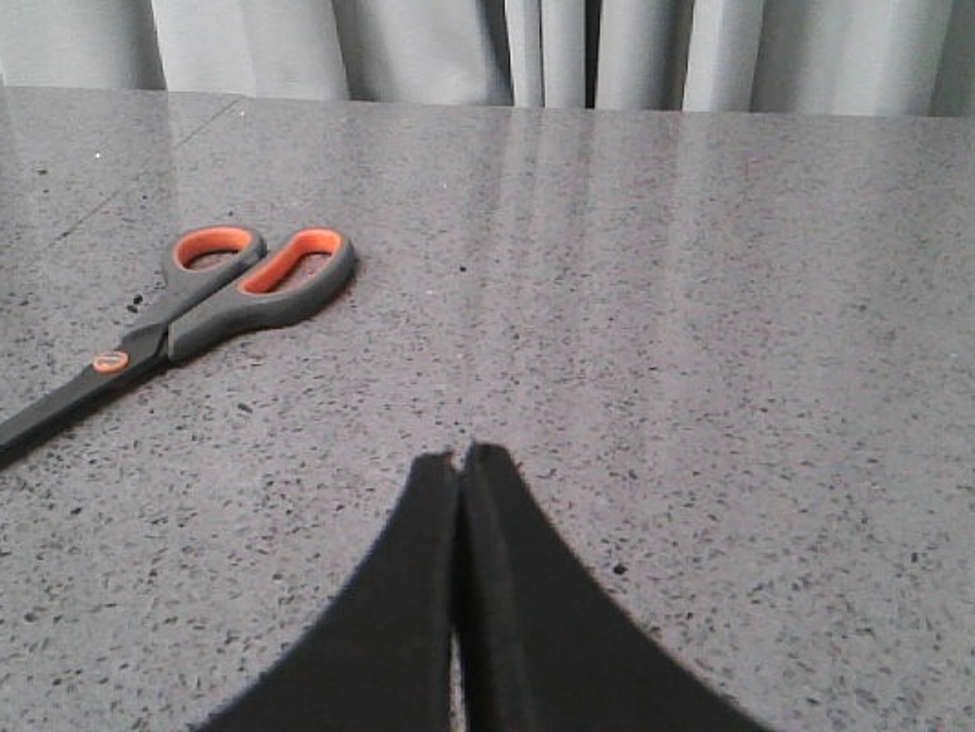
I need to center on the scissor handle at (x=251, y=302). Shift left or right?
left
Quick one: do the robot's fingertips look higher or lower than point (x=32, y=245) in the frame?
lower
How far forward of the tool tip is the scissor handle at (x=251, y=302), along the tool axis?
0.200 m
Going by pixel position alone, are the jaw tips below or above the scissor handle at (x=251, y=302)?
below
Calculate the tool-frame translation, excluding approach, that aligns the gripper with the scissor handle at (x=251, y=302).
0.075 m to the left / 0.052 m down
